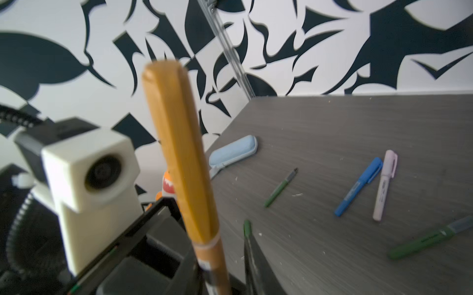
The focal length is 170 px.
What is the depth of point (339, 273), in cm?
25.8
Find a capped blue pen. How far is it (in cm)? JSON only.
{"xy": [358, 186], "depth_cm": 31.6}
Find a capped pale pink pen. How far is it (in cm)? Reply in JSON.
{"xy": [384, 184], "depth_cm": 29.4}
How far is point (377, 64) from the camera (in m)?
0.420
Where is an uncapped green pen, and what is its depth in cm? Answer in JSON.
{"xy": [280, 188], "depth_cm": 40.6}
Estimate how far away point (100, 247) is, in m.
0.102
